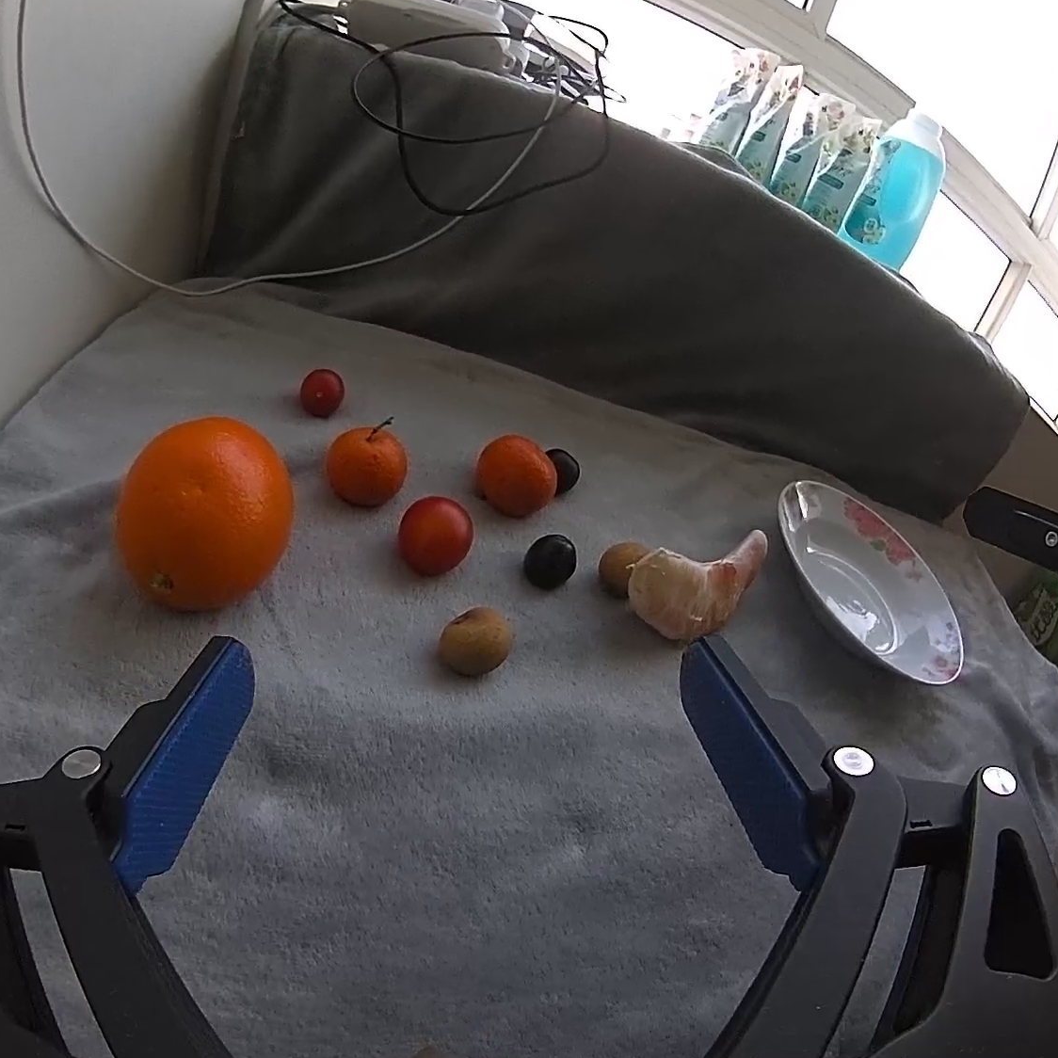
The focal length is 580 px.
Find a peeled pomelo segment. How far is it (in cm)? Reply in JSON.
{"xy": [697, 591], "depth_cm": 24.5}
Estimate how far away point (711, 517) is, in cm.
34.6
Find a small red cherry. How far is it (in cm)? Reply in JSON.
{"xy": [320, 391], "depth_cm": 29.5}
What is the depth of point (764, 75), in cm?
56.6
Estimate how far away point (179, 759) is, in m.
0.075
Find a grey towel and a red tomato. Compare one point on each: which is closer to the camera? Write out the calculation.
Grey towel: pixel (386, 845), depth ~ 14.9 cm
Red tomato: pixel (435, 535), depth ~ 23.8 cm
Depths: 14.9 < 23.8
Closer: grey towel
